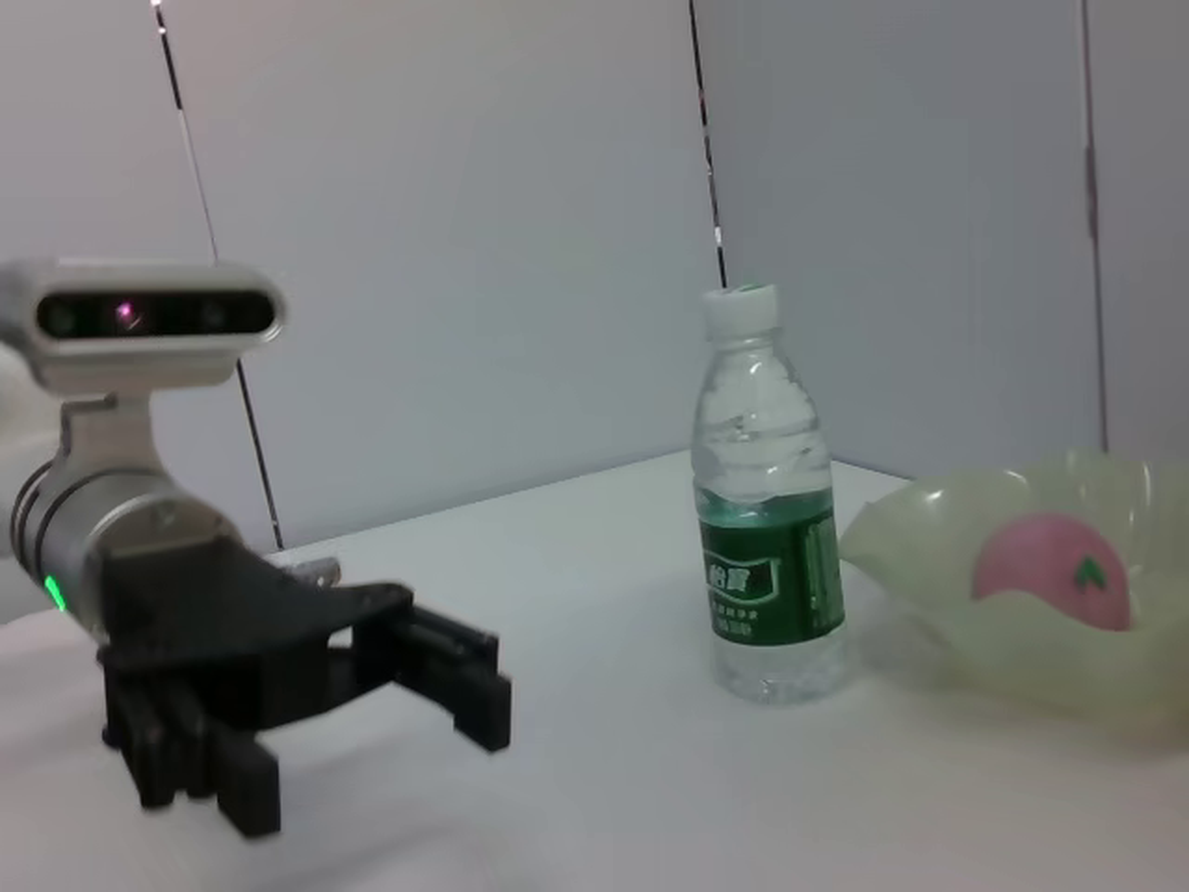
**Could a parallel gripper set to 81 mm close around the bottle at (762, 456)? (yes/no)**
Yes.

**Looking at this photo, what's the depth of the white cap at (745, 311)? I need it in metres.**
0.459

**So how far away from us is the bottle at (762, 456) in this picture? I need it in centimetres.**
46.5

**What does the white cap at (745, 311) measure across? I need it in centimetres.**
2.0

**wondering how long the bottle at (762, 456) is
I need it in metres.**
0.179

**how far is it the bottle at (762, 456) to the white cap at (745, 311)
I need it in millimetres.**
60

